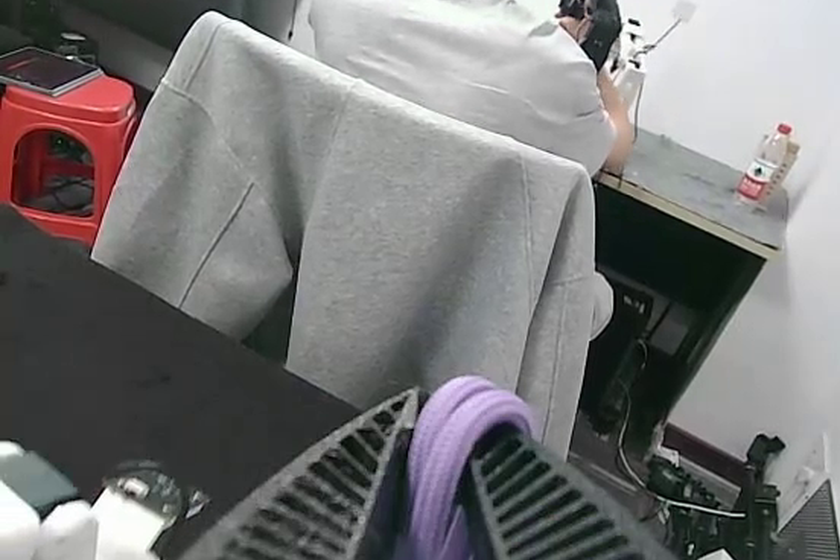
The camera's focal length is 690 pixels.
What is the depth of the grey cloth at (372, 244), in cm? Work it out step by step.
Physical span ~ 57.3 cm
Edges: (134, 146), (588, 334)
Span in the image = sqrt((588 - 134)**2 + (334 - 146)**2) = 491 px
Distance = focal length * physical span / span in the image = 690 * 57.3 / 491 = 80.5 cm
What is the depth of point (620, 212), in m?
1.95
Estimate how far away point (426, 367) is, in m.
0.87
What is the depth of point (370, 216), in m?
0.77
